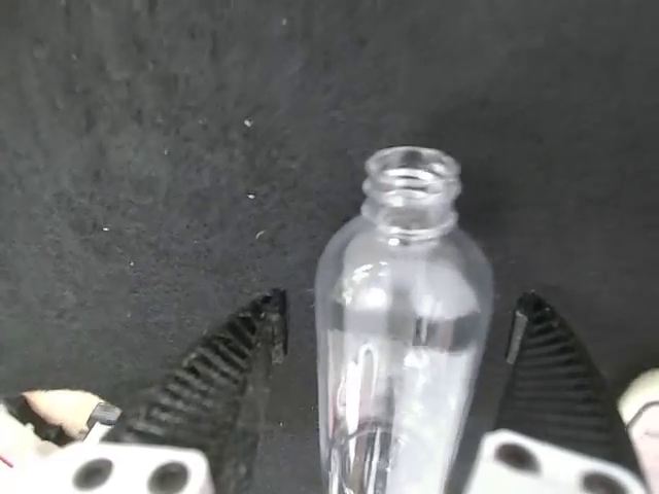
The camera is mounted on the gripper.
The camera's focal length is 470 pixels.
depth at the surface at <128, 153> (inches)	5
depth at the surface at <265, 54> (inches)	4
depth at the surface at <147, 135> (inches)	5
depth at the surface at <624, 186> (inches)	4
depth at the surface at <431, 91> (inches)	4
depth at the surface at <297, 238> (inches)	5
